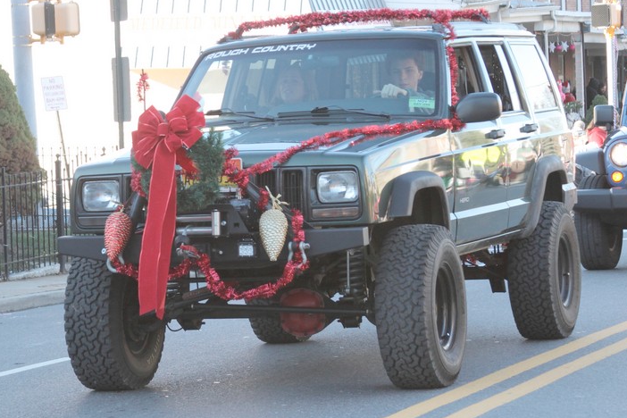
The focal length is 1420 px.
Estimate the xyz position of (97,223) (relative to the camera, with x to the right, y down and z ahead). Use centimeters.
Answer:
(-117, 8, 767)

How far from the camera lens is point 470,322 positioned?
10696 mm

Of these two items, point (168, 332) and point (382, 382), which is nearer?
point (382, 382)

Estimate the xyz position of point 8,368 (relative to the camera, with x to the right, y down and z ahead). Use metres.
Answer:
(-2.03, 1.06, 9.43)

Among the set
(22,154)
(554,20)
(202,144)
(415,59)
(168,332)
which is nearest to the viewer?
(202,144)

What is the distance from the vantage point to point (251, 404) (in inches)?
299

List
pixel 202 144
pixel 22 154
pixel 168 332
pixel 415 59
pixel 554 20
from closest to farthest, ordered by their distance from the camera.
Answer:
pixel 202 144 → pixel 415 59 → pixel 168 332 → pixel 22 154 → pixel 554 20

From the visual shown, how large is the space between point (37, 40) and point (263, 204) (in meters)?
10.5

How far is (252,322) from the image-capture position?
385 inches

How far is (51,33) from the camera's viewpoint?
657 inches

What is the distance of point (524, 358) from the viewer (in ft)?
29.1

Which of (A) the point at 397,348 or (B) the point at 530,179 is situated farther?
(B) the point at 530,179

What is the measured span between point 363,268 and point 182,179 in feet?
3.80

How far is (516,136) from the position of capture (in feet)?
31.3

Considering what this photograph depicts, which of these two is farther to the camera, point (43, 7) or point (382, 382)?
point (43, 7)

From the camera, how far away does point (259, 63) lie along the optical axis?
29.0 ft

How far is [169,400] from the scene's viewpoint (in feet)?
25.7

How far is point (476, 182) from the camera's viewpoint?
28.7ft

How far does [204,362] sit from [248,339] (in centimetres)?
109

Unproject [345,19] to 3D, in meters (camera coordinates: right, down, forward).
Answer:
(0.21, -1.24, 9.30)

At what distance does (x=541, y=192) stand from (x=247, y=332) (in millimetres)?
2524

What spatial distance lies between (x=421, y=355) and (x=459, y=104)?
1578 mm

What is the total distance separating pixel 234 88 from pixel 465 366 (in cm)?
223
